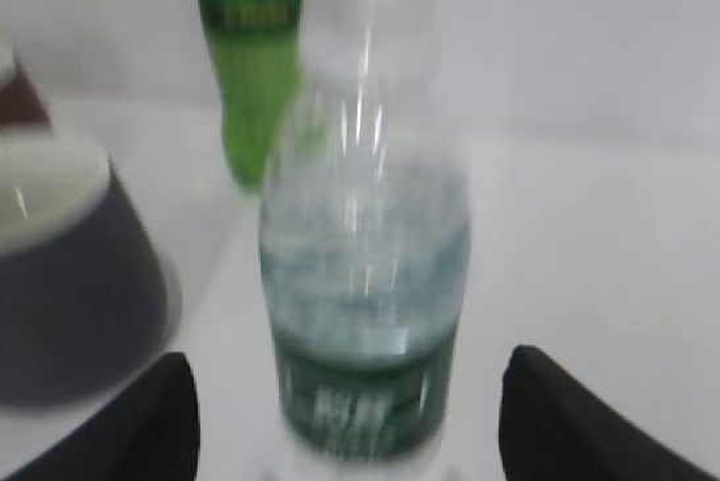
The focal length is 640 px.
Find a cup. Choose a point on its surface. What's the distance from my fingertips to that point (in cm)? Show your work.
Where the fingertips would meet: at (354, 404), depth ≈ 12.1 cm
Cup: at (53, 300), depth ≈ 20.5 cm
Forward = object depth - fingertip depth = 20.5 - 12.1 = 8.4 cm
Right of the fingertips ≈ -9.6 cm
Down from the fingertips ≈ -1.6 cm
Distance = √(forward² + right² + down²) = √(8.4² + (-9.6)² + (-1.6)²) = 12.9 cm
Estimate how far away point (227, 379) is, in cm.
25.1
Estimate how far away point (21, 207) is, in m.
0.231
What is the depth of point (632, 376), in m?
0.247
